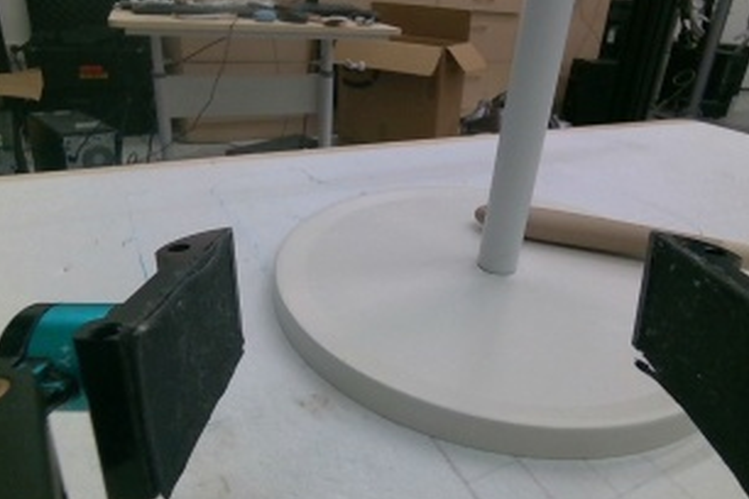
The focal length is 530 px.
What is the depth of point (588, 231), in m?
0.278
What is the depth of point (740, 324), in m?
0.075
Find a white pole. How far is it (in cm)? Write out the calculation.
Position in the image: (539, 72)
Endpoints: (508, 101), (549, 109)
Apparent size = √((549 − 508)² + (109 − 101)²) = 42 px
True size ≈ 1.7 cm
Distance = focal length × true size / apparent size = 530 × 1.7 / 42 = 21.5 cm
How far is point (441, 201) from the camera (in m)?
0.328
